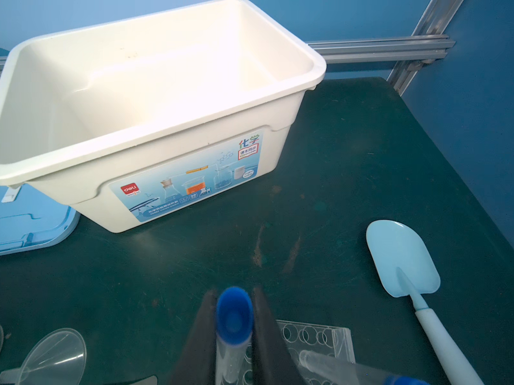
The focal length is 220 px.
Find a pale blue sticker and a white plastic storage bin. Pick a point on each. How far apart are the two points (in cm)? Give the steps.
Pale blue sticker: pixel (160, 190), depth ≈ 26.2 cm
White plastic storage bin: pixel (142, 113), depth ≈ 38.8 cm
Gap across the image ≈ 14.1 cm
Depth gap = 38.8 − 26.2 = 12.6 cm
Distance = √(gap across the image² + depth gap²) = √(14.1² + 12.6²) = 18.9 cm
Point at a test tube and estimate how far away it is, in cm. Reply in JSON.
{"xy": [234, 308], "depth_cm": 7.8}
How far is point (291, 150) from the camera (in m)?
0.390
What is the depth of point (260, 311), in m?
0.071
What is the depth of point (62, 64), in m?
0.303
